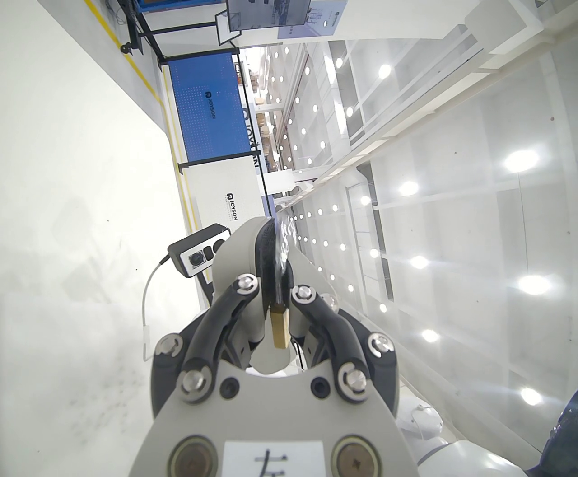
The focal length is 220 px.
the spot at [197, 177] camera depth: 10 ft.
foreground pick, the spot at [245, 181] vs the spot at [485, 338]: The spot at [245, 181].
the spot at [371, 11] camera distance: 9 ft.
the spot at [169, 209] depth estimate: 2 ft.
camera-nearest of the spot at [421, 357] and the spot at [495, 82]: The spot at [495, 82].
